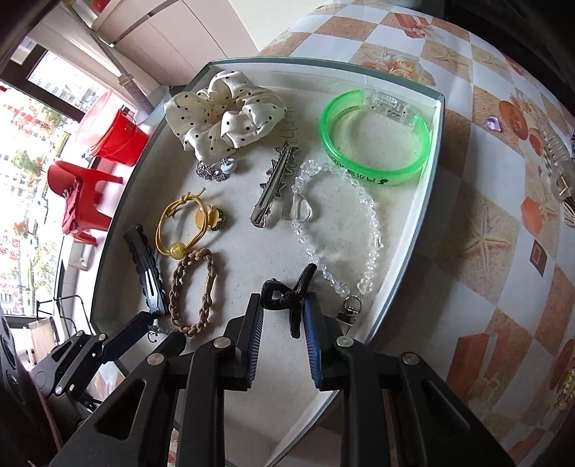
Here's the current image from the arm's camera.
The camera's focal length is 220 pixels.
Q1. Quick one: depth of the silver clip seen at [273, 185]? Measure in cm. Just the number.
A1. 13.6

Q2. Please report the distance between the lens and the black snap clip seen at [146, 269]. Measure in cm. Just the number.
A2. 16.0

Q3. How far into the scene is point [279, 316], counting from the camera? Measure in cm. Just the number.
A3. 13.2

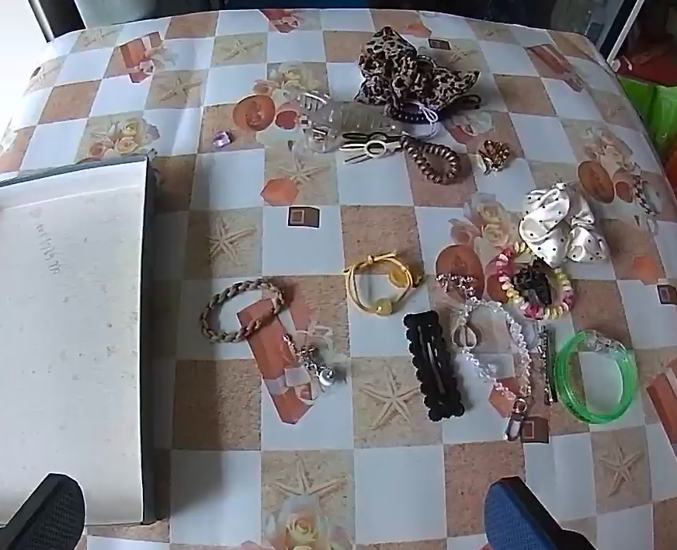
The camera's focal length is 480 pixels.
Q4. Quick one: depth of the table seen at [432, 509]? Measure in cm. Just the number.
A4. 29.5

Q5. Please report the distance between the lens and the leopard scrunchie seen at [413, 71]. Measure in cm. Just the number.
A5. 42.6

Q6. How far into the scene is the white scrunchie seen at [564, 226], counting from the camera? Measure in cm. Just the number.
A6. 37.1

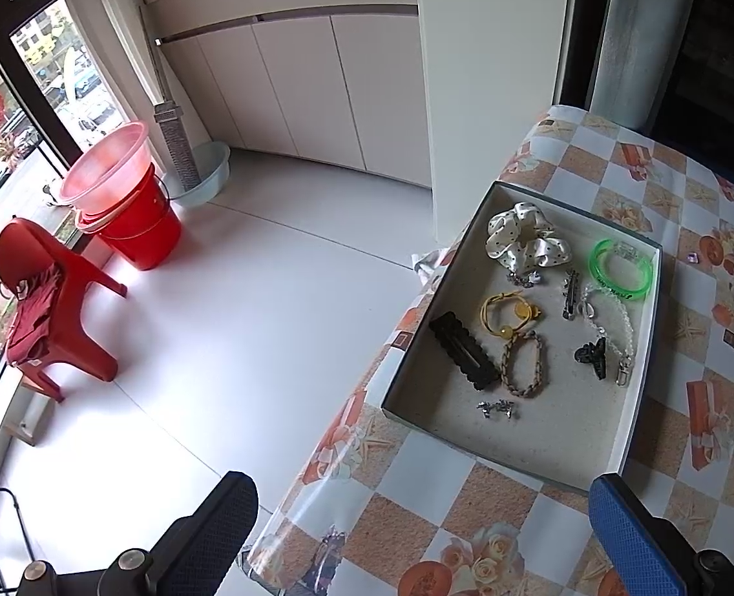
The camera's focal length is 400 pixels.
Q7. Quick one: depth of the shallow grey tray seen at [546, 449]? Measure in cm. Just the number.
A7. 30.1

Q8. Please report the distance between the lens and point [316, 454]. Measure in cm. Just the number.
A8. 35.9

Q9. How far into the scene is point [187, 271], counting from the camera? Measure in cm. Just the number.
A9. 132.1

